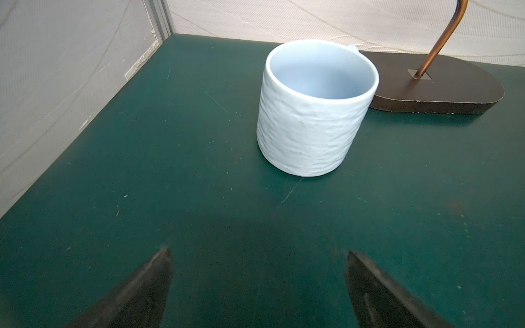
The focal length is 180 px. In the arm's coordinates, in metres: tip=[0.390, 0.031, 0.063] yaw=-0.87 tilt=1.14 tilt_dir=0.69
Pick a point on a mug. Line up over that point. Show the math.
Mug: at (309, 136)
Going straight down, the gripper lands at: (259, 278)
Error right in the image ≈ 0.039 m
Error up in the image ≈ 0.081 m
Image right, in the arm's axes = (cos(yaw), sin(yaw)) = (cos(-0.87), sin(-0.87)) = (0.645, -0.764)
Image up, in the arm's axes = (-sin(yaw), cos(yaw)) = (0.764, 0.645)
Move = error right · image right + error up · image up = 0.039 · (0.645, -0.764) + 0.081 · (0.764, 0.645) = (0.087, 0.022) m
Target = tip + move = (0.390, 0.031) + (0.087, 0.022) = (0.477, 0.053) m
Distance to move = √(0.087² + 0.022²) = 0.090 m
Lined up before the move (within 0.02 m)? 0.090 ≥ 0.02, so no
